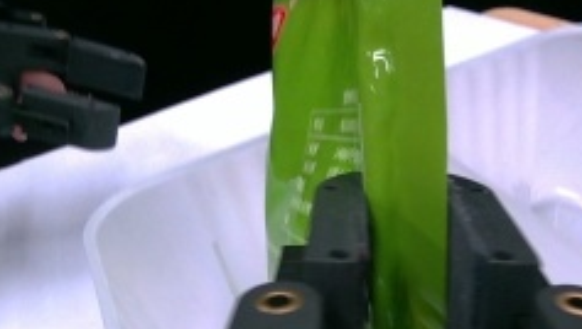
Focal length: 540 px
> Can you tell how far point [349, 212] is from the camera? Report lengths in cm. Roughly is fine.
9 cm
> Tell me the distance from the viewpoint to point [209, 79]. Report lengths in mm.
1042 mm
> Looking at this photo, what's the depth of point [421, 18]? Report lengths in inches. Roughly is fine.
3 in
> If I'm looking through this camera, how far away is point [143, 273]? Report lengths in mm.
198 mm
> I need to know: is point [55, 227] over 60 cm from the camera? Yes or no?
No
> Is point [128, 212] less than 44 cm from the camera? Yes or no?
Yes
